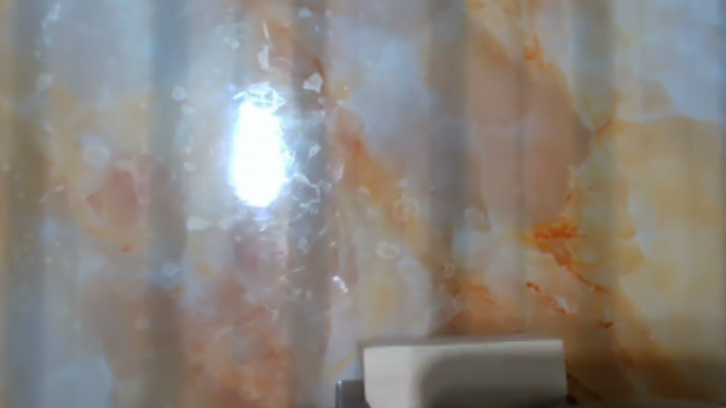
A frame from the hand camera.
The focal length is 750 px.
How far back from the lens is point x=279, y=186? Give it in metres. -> about 0.239 m
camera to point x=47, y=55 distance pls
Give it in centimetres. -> about 24.0 cm
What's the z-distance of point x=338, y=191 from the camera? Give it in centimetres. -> about 23.9 cm
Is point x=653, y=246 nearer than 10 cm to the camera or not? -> no
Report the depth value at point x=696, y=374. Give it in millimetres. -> about 237 mm
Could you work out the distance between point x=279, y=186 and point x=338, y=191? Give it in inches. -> about 0.8 in
